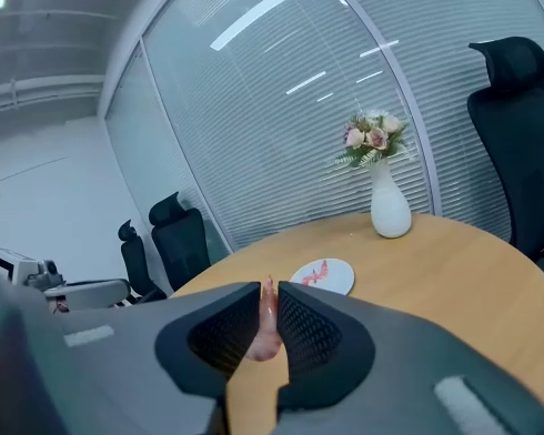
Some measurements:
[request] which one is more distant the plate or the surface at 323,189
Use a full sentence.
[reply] From the camera's viewpoint, the farther of the plate and the surface at 323,189 is the surface at 323,189.
